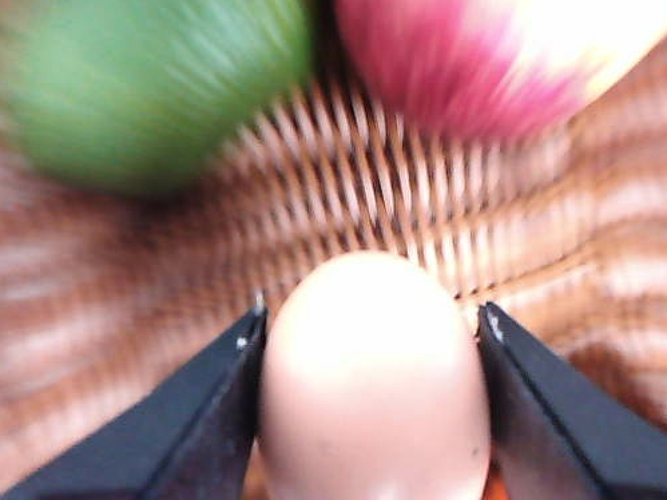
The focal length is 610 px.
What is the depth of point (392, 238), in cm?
18.1
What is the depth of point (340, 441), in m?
0.100
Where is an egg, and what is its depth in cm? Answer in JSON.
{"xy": [374, 400], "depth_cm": 10.0}
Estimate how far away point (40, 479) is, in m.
0.070
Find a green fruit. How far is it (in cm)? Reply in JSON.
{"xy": [178, 31], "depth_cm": 12.2}
